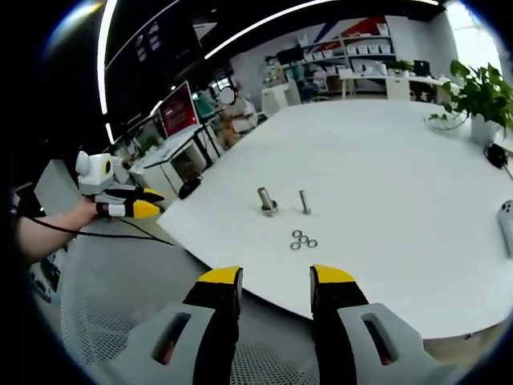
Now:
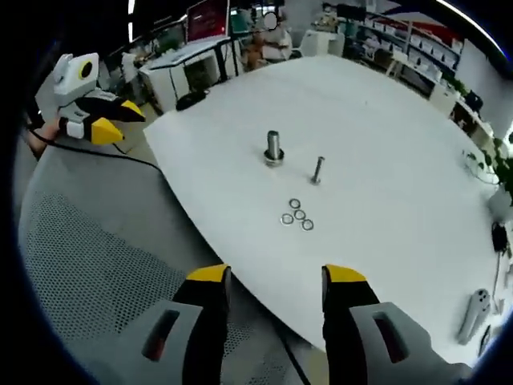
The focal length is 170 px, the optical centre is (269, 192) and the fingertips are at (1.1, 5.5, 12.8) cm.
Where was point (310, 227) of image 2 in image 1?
[315, 244]
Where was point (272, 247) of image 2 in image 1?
[290, 269]
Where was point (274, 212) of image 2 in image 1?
[283, 245]
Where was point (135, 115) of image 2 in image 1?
[158, 197]
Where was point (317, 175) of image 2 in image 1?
[306, 206]
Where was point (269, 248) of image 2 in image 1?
[289, 270]
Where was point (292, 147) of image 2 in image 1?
[279, 194]
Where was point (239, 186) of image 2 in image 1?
[250, 237]
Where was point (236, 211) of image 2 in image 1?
[254, 254]
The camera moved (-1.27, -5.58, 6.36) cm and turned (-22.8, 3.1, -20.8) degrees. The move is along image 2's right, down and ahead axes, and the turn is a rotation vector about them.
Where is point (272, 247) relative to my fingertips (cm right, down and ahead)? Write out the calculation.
Same point in image 1: (290, 269)
Lens distortion: too large to triangulate
Estimated depth ~ 22.9 cm
Right of the camera ~ 0.3 cm
Down from the camera ~ 7.7 cm
Offset = (right, down, depth) - fingertips = (0.3, 7.7, 22.9) - (1.1, 5.5, 12.8) = (-0.8, 2.2, 10.1) cm
Between the fingers? no
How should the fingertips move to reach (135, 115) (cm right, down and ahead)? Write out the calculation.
Same point in image 1: (158, 197)
Lens distortion: too large to triangulate
Estimated depth ~ 16.9 cm
Right of the camera ~ -19.4 cm
Down from the camera ~ -11.3 cm
Offset = (right, down, depth) - fingertips = (-19.4, -11.3, 16.9) - (1.1, 5.5, 12.8) = (-20.5, -16.8, 4.1) cm
Between the fingers? no
